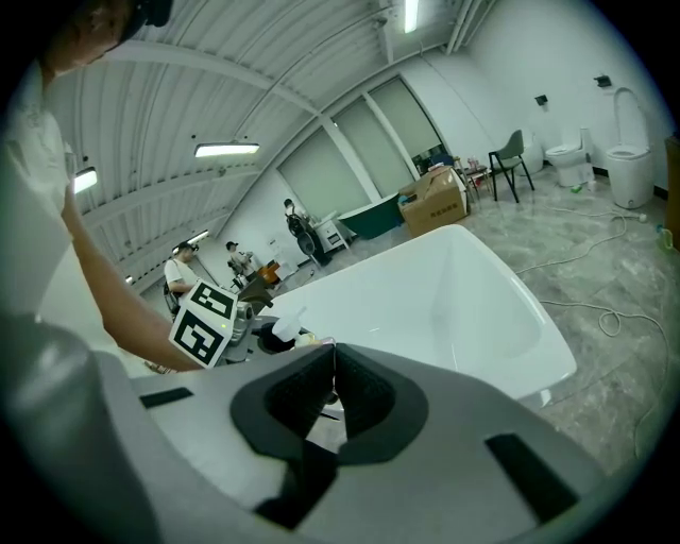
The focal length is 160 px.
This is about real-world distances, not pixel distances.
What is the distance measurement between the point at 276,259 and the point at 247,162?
2.570 m

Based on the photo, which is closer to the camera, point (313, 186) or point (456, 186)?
point (456, 186)

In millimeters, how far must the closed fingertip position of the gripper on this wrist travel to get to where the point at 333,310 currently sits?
969

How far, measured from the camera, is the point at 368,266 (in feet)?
2.932

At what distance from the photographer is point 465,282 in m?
0.544

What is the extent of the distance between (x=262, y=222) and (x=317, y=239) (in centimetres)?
207.3

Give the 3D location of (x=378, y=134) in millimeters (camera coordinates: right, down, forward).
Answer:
(795, -2670, 2590)

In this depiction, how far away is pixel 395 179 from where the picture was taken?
297.4 centimetres

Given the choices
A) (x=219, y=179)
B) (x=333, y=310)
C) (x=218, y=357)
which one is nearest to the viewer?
(x=218, y=357)

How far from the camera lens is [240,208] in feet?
13.818

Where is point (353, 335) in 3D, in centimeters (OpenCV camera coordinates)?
(9.7, 44.5, 102.3)

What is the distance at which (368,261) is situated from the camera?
888mm

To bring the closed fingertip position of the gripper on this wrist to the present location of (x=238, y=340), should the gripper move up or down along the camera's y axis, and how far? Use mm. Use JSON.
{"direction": "down", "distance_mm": 36}

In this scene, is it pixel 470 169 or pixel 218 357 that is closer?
pixel 218 357

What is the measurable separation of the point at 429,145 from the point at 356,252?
257.5 centimetres

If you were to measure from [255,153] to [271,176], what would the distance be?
754mm

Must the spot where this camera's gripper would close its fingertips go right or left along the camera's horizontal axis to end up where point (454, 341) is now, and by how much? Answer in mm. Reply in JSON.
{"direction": "right", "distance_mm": 533}

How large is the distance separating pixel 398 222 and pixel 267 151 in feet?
10.890

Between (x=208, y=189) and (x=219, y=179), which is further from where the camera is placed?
(x=208, y=189)

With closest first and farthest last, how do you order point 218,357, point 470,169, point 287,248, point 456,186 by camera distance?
1. point 218,357
2. point 456,186
3. point 470,169
4. point 287,248

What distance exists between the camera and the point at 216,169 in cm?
230.3

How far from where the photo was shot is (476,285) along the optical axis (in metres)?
0.458

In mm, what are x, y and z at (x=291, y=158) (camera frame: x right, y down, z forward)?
(-1110, -2595, 3276)

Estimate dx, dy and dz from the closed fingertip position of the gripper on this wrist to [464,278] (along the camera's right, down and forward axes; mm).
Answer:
(520, -11, 448)

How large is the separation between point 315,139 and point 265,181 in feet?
5.383

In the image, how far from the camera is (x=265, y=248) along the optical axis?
4720 mm

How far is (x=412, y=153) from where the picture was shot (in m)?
2.580
